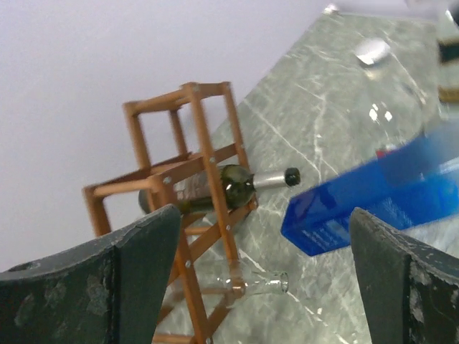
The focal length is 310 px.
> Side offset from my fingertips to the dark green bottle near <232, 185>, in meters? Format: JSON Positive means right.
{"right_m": -0.066}
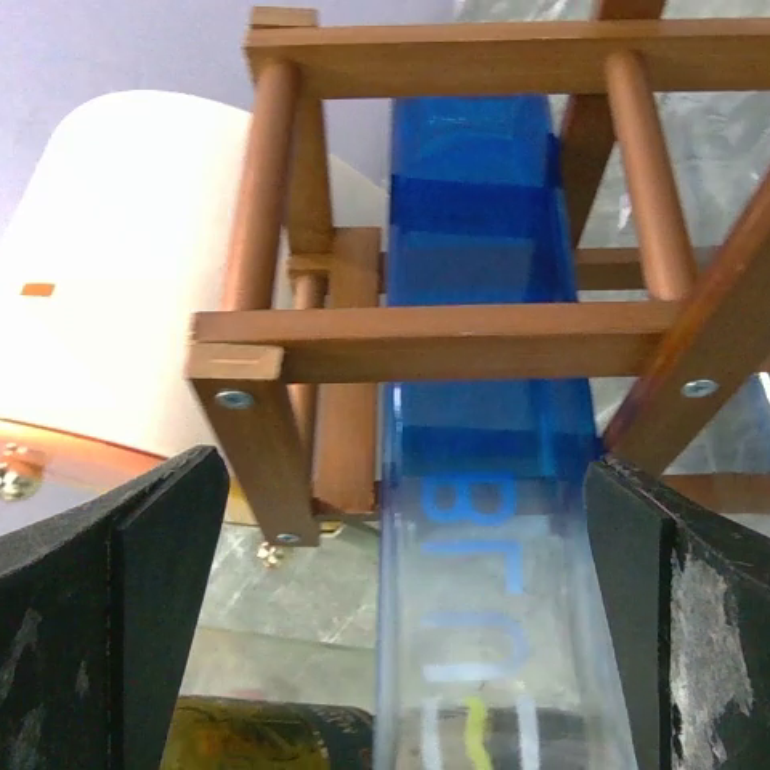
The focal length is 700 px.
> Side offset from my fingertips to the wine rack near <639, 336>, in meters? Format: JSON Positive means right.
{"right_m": 0.051}
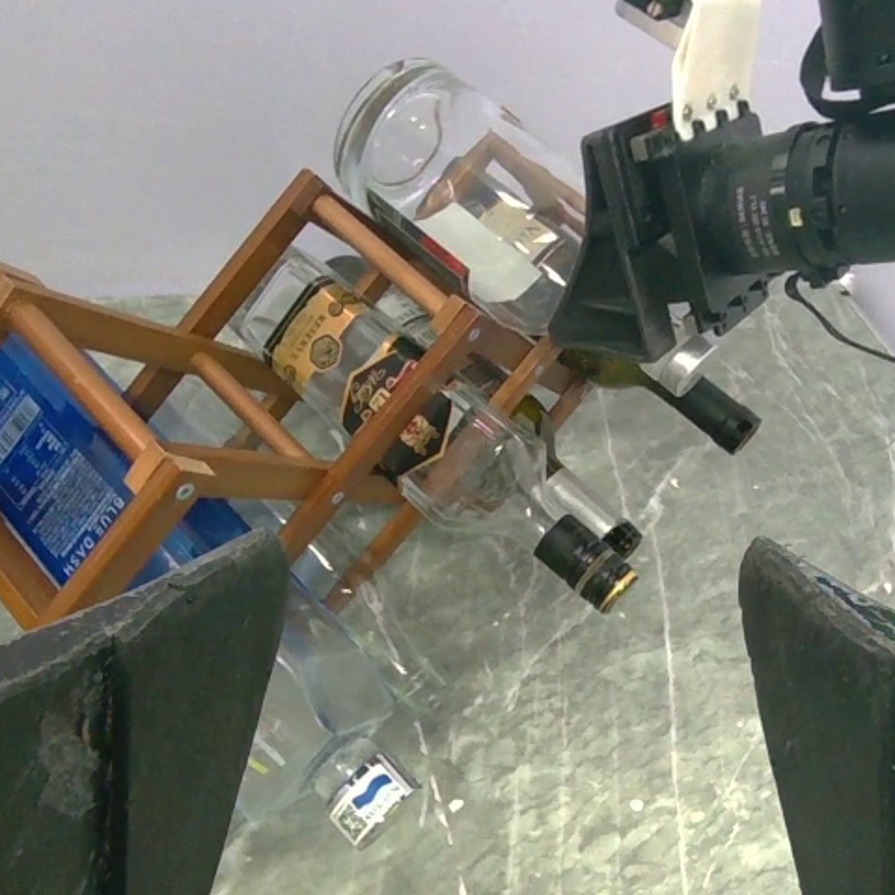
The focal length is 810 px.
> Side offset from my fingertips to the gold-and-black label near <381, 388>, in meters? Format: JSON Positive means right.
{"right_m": -0.082}
